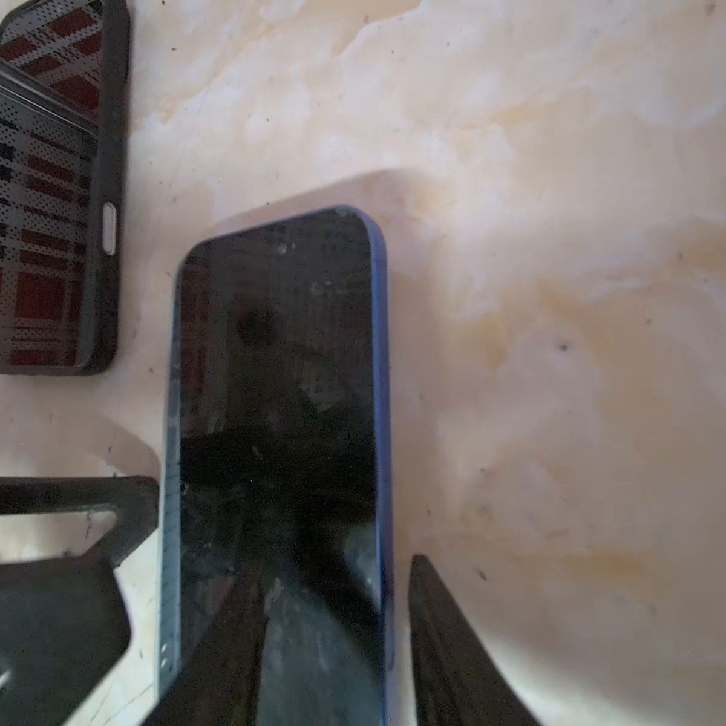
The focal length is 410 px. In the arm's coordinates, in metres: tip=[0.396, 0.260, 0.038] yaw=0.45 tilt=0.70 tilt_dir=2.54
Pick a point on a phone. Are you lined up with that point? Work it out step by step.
Phone: pixel (276, 490)
Going straight down, the gripper lands at: (326, 586)
Error right in the picture ~ -0.014 m
Error up in the picture ~ 0.019 m
Picture right, in the arm's axes = (cos(yaw), sin(yaw)) = (cos(0.45), sin(0.45)) = (0.900, 0.435)
Picture up, in the arm's axes = (-sin(yaw), cos(yaw)) = (-0.435, 0.900)
Move = error right * picture right + error up * picture up = -0.014 * (0.900, 0.435) + 0.019 * (-0.435, 0.900) = (-0.021, 0.011) m
New position = tip + move = (0.396, 0.260) + (-0.021, 0.011) = (0.375, 0.271) m
Distance to move = sqrt((-0.021)**2 + 0.011**2) = 0.024 m
Lined up (within 0.02 m)? 0.024 >= 0.02, so no
